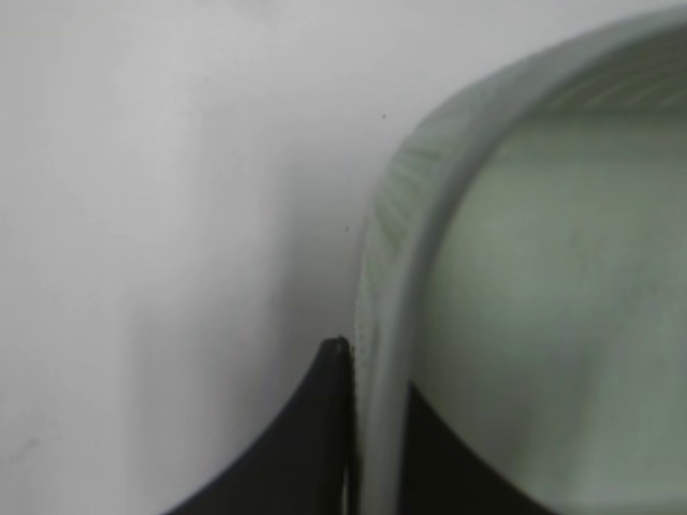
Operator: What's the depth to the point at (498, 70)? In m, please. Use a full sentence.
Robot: From where the picture was taken, the point at (498, 70) is about 0.177 meters away.
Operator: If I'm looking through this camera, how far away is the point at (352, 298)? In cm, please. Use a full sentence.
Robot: Looking through the camera, the point at (352, 298) is about 18.6 centimeters away.
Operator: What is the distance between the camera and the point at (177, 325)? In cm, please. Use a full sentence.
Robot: In camera coordinates, the point at (177, 325) has a depth of 17.9 centimeters.
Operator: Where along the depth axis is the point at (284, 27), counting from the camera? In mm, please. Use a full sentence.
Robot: The depth of the point at (284, 27) is 167 millimeters.
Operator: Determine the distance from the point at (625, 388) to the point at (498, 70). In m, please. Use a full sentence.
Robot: The 3D distance between the point at (625, 388) and the point at (498, 70) comes to 0.121 meters.
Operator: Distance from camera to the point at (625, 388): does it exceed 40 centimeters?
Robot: No
